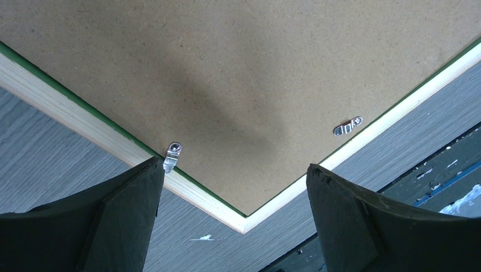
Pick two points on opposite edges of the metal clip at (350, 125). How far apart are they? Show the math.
Actual size ≈ 2.3 cm
Opposite edges: (334, 134), (361, 120)
Size in pixels = √((361 − 334)² + (134 − 120)²) = 30 px
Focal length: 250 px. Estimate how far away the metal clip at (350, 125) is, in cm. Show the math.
Distance from the camera = focal length × actual size / size in pixels = 250 × 2.3 / 30 = 19.2 cm
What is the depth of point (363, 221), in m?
0.080
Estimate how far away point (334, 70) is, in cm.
15.7
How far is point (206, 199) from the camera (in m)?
0.183
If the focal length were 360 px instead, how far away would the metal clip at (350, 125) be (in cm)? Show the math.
Distance from the camera = focal length × actual size / size in pixels = 360 × 2.3 / 30 = 27.6 cm
